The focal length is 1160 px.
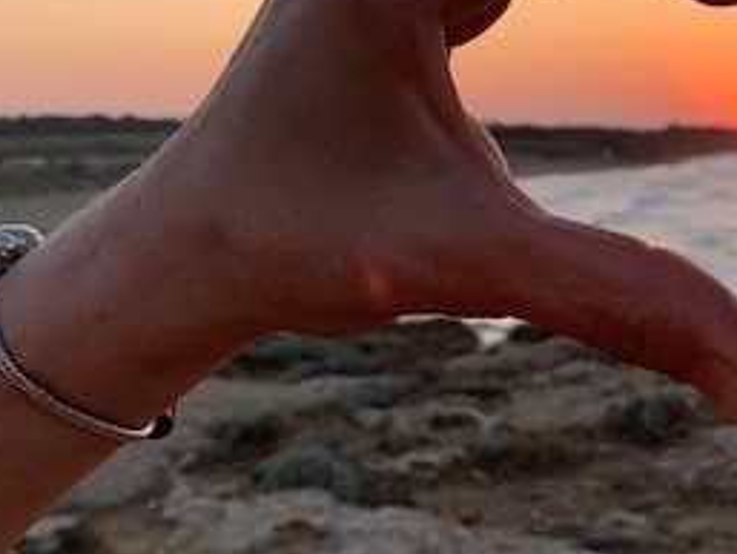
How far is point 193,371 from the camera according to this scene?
5.34ft

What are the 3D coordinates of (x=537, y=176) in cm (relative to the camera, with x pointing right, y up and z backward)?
(1022, 608, -6948)

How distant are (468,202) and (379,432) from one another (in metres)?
8.55

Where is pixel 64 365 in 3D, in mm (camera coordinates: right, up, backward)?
(-375, -110, -1553)

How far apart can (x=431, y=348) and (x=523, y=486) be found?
699cm

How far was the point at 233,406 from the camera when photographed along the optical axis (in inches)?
455

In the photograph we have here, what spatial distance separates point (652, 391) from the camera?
10847 mm

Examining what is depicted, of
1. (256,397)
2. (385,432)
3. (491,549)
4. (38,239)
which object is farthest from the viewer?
(256,397)

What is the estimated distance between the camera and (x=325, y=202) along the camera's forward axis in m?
1.45

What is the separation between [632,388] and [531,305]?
10540mm

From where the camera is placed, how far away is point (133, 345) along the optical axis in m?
1.55

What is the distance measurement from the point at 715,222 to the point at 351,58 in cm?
3608

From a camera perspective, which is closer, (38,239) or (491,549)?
(38,239)

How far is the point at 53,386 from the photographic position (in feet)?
5.09

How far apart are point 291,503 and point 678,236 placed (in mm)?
24553

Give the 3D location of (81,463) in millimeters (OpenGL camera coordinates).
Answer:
(-365, -240, -1606)

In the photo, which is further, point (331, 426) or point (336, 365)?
point (336, 365)

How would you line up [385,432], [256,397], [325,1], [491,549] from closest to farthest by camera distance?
1. [325,1]
2. [491,549]
3. [385,432]
4. [256,397]

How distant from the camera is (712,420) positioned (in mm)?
9963

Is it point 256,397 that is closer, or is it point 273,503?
point 273,503

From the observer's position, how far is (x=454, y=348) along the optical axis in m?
15.3

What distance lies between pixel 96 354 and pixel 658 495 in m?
6.92
